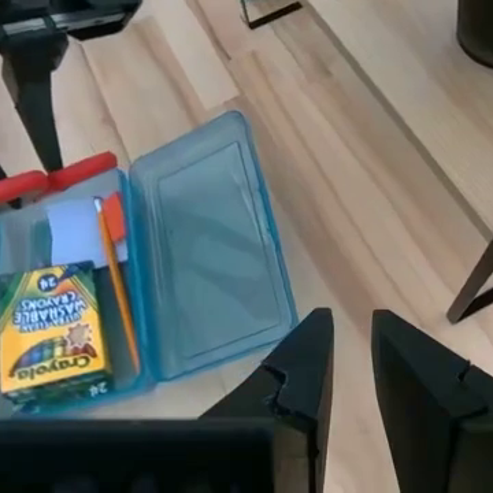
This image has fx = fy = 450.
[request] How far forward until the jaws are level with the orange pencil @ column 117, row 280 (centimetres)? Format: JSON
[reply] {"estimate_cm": 26.4}
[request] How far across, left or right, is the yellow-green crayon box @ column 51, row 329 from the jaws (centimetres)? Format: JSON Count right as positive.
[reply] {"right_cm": -22.1}
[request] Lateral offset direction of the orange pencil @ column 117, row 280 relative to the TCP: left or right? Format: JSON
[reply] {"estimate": "left"}
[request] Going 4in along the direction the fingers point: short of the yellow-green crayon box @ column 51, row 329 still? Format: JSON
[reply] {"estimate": true}
